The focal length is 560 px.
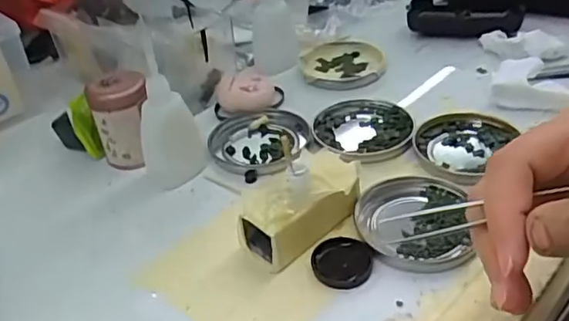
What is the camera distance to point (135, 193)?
0.412 metres

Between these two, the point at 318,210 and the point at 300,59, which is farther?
the point at 300,59

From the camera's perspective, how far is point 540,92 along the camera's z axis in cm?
46.1

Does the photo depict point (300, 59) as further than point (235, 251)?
Yes

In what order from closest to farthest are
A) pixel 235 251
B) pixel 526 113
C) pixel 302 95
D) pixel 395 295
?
pixel 395 295 < pixel 235 251 < pixel 526 113 < pixel 302 95

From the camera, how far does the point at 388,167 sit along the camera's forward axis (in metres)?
0.406

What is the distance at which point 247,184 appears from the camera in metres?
0.412

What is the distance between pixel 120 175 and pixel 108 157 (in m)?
0.019

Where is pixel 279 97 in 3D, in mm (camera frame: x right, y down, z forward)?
(-4, -56, 504)

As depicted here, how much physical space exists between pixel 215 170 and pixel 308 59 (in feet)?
0.611

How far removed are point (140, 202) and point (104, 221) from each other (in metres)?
0.028

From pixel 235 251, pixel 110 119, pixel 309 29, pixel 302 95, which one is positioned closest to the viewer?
pixel 235 251

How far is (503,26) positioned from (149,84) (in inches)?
14.31

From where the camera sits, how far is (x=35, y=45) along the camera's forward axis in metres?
0.617

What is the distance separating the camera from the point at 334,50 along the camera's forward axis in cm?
56.9

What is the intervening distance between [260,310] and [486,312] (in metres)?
0.124

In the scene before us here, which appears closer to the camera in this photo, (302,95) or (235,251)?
(235,251)

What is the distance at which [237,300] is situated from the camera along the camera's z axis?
32.6 cm

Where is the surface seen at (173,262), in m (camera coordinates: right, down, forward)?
(-0.070, 0.064, 0.355)

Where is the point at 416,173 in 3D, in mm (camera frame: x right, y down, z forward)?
(93, 9, 396)

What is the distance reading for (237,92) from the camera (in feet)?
1.570

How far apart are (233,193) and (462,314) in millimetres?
178

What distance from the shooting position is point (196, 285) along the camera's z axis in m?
0.336
